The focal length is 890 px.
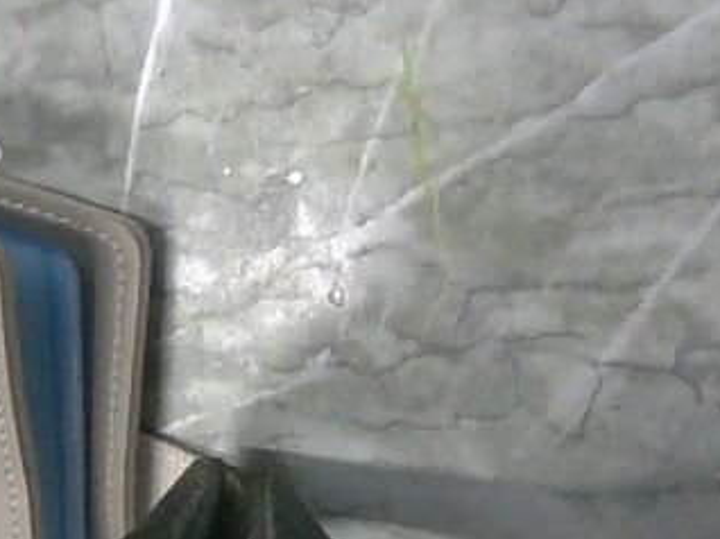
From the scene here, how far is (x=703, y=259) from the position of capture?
4.47 inches

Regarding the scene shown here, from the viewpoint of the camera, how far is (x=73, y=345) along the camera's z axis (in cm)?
13.8

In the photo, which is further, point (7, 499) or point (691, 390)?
point (7, 499)

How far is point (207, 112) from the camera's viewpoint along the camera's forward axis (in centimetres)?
12.8

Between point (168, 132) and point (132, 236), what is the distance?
0.017 m

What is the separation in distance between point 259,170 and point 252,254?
0.52 inches

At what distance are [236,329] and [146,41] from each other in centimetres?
4.5

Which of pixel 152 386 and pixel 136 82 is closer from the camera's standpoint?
pixel 136 82

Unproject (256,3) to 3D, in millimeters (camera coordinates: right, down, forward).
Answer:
(-14, -34, 120)

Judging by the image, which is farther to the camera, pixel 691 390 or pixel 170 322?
pixel 170 322

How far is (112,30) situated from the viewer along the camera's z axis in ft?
0.419

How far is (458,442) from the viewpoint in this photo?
13.5 centimetres

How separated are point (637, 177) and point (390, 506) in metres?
0.065

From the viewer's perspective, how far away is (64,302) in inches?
5.32

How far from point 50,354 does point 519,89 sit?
0.081m

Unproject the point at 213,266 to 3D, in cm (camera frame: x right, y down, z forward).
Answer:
(-2.3, 0.0, 13.7)

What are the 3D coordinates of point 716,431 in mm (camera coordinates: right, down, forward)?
(47, 22, 121)

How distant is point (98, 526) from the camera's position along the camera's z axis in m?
0.156

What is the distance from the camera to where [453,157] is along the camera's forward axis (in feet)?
0.390

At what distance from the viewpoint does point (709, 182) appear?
11.0 cm

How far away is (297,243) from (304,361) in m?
0.020
